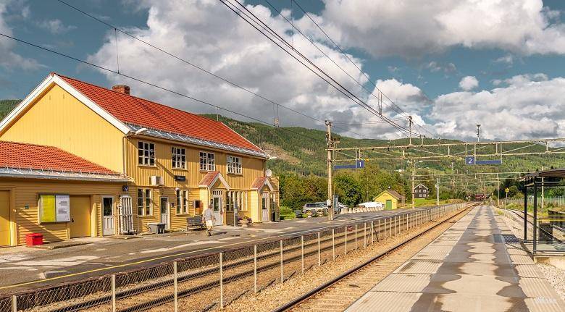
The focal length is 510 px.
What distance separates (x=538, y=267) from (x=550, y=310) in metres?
6.63

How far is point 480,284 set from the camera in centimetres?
1335

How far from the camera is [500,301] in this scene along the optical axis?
11.2m

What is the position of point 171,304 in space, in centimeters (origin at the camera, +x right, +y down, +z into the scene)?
(-250, 334, 1143)

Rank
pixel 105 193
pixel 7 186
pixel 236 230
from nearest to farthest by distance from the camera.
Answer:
pixel 7 186, pixel 105 193, pixel 236 230

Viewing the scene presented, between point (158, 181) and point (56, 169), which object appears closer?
point (56, 169)

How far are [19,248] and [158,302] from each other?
44.0 ft

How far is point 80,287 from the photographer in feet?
36.6

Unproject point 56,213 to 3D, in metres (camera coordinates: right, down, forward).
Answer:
(-10.64, 2.70, 24.00)

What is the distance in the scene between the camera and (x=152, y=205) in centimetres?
3030

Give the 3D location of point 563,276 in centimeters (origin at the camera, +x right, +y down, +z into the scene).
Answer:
(826, 353, 1493)

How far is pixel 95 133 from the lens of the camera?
29.5m

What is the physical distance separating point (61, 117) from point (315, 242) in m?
17.1

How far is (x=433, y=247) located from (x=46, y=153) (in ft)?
66.5

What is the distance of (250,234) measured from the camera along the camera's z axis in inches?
1161

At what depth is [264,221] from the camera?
43.5 metres

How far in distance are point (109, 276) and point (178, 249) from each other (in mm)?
13071

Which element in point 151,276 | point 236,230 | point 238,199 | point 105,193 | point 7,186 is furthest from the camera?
point 238,199

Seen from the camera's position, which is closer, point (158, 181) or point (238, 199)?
point (158, 181)

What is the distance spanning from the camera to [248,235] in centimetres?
2831

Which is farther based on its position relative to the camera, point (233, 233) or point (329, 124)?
point (329, 124)

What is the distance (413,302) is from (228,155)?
29873 mm

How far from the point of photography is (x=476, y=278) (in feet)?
47.2
